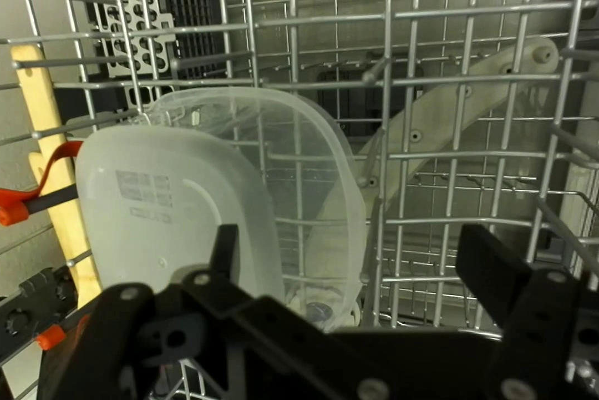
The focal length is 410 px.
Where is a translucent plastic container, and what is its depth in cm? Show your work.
Position in the image: (248, 115)
Edge pixels: (208, 88), (359, 272)
Size in the image = √((359 − 208)² + (272 − 88)²) = 238 px
Physical size ≈ 14.1 cm
Depth = focal length × physical size / size in the image = 410 × 14.1 / 238 = 24.3 cm
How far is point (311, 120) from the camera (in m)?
0.214
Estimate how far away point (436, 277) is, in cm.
26.9
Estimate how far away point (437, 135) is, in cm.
26.1
